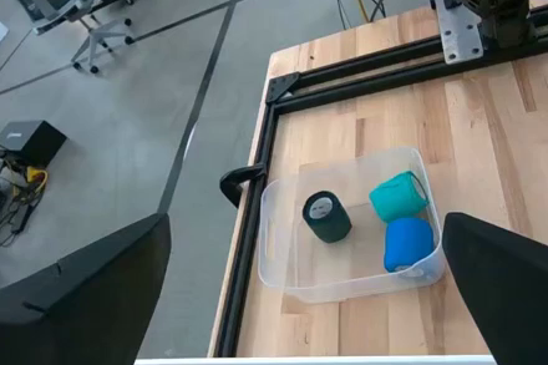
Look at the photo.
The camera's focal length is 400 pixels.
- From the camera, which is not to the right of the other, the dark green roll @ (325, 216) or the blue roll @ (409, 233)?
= the dark green roll
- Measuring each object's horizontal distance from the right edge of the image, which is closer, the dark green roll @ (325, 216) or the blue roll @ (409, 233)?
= the blue roll
